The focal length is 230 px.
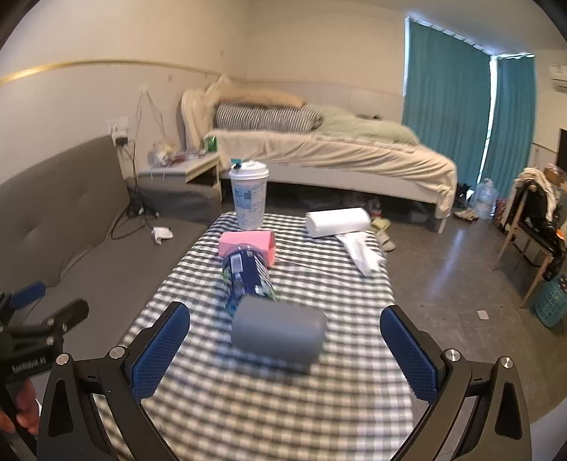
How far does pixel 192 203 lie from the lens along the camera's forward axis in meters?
0.96

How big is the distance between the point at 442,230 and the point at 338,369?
1.84 meters

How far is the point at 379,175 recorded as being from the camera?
1482 mm

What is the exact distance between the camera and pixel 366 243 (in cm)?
49.0

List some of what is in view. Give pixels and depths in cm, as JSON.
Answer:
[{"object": "white cloth", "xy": [362, 254], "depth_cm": 41.5}, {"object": "lidded white drink cup", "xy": [248, 197], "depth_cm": 48.0}, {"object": "paper roll", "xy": [338, 221], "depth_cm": 49.7}, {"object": "checked tablecloth", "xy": [249, 416], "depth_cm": 18.5}, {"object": "blue wrapped bottle", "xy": [247, 278], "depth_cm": 29.3}, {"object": "grey cup", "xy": [279, 329], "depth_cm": 22.3}]

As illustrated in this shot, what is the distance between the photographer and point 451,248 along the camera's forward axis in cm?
140.2

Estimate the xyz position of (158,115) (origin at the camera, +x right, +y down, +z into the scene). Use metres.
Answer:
(-0.851, -0.792, 1.253)

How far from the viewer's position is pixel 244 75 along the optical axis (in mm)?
2492

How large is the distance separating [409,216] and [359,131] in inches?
33.91

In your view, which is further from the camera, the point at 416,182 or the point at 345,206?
the point at 345,206

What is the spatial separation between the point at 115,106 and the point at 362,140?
5.601ft

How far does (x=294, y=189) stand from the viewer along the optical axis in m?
2.07

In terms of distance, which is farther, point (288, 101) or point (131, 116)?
point (288, 101)

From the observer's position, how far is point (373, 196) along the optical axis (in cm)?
181.9

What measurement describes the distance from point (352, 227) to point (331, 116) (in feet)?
5.97

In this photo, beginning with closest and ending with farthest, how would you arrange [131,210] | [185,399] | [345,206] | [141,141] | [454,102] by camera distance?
1. [185,399]
2. [131,210]
3. [141,141]
4. [345,206]
5. [454,102]

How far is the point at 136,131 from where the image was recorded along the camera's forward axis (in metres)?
1.09

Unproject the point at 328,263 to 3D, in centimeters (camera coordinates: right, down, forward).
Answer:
(8.7, 6.3, 43.2)
